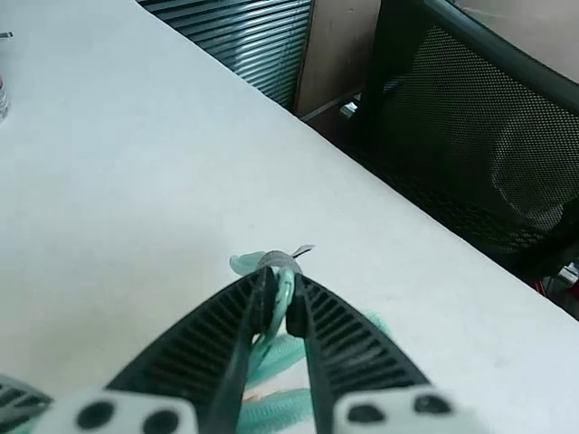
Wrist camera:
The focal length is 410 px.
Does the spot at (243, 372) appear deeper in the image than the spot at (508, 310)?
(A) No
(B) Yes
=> A
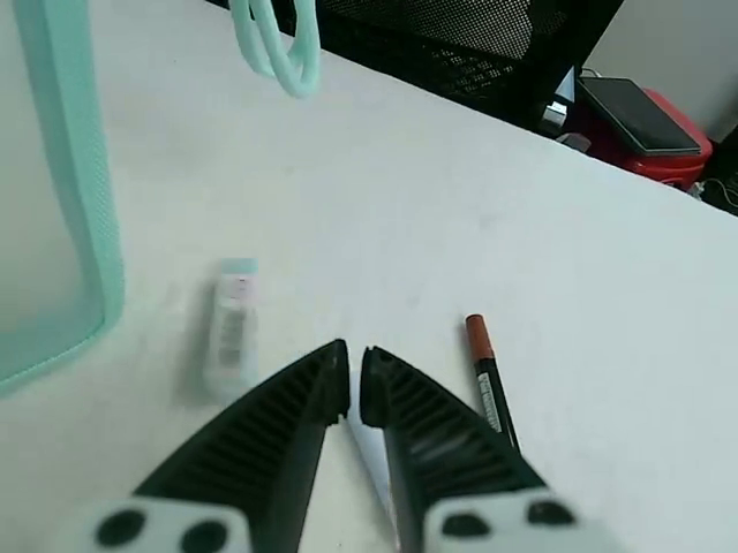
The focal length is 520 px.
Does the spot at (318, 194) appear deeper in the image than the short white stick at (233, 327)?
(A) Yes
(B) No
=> A
